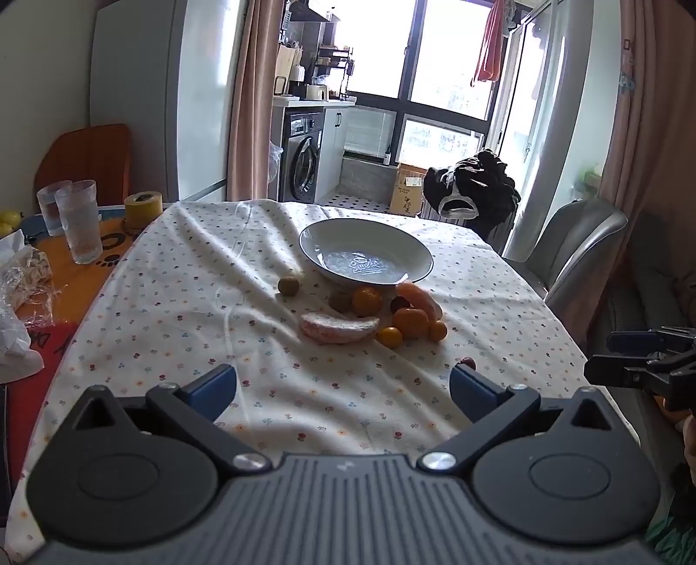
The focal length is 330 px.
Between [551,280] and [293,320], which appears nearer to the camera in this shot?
[293,320]

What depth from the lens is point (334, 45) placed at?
2.37 metres

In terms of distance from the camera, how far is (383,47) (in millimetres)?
2305

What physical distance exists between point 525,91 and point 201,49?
2012mm

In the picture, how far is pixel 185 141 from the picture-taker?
0.94 metres

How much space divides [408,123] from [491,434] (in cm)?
307.4

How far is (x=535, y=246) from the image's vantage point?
4.364ft

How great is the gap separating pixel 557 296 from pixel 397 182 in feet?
6.03

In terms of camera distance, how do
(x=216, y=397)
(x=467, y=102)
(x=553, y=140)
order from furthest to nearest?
(x=467, y=102) → (x=553, y=140) → (x=216, y=397)

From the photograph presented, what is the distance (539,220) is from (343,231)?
118.6 cm

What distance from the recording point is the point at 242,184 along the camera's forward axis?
4.370 ft

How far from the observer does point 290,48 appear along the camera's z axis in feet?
4.72

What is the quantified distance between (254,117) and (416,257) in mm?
1103

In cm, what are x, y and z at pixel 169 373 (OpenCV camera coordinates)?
(-17.7, 8.5, 28.6)

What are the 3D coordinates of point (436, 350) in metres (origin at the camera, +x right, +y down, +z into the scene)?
(0.112, 0.073, 0.377)

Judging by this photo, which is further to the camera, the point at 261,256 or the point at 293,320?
the point at 261,256

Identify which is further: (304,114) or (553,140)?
(304,114)

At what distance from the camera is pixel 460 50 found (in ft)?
6.80

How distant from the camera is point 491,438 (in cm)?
6.6

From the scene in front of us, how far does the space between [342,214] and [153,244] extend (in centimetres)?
38.9

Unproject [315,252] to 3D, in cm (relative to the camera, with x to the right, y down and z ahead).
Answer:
(-4.4, -5.7, 48.9)

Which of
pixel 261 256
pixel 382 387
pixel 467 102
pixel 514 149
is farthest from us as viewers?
pixel 467 102

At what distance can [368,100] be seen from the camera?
8.567 feet
